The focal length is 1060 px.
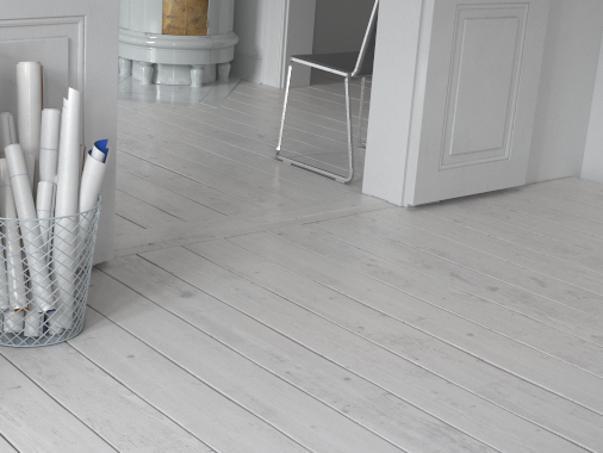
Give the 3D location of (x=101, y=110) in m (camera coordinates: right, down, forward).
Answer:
(-0.58, -0.34, 3.04)

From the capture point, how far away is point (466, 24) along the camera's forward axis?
396 cm

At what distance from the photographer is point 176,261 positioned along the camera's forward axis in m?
3.31

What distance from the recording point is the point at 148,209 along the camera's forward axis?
12.6ft

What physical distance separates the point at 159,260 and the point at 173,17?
10.3 feet

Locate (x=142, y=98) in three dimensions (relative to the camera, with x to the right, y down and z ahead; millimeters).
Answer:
(-894, -720, 5877)

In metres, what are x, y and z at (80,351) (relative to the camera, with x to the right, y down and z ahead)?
(-0.55, 0.31, 2.62)

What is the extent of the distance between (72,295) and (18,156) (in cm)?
38

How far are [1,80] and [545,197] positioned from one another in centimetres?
244

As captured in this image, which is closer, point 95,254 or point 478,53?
point 95,254

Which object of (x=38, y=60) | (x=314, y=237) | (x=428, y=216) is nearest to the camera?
(x=38, y=60)

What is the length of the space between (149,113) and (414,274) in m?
2.52

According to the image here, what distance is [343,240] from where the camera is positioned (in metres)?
3.65

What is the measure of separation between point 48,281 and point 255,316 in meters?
0.61

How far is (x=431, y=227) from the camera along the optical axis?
3876 millimetres

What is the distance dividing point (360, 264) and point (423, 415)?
104 cm

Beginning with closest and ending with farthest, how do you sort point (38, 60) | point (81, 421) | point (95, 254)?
1. point (81, 421)
2. point (38, 60)
3. point (95, 254)

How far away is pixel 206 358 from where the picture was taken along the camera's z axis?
8.67 ft

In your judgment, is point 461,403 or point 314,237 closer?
point 461,403

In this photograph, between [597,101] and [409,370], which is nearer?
[409,370]

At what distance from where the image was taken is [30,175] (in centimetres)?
268

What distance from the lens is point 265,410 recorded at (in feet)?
7.86

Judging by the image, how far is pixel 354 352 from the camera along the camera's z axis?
2.75 m
